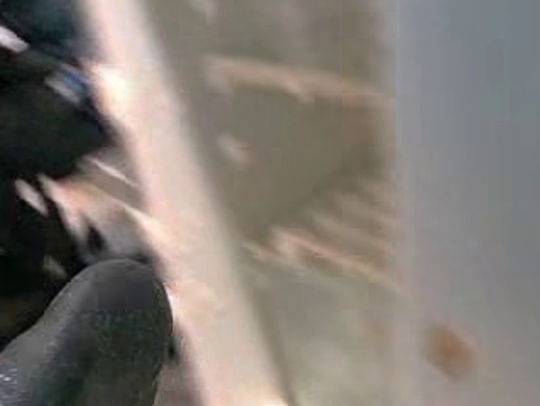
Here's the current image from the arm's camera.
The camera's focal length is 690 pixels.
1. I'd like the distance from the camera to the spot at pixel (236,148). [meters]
Close to 0.634 meters.
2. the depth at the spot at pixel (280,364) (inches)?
About 29.1 inches.
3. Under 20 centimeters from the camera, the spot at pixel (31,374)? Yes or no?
Yes.
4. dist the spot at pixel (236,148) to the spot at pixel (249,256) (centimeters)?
approx 10.9 centimeters
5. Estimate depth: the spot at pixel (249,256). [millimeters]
About 672 millimeters from the camera.
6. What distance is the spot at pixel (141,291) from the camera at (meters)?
Approximately 0.093 meters.
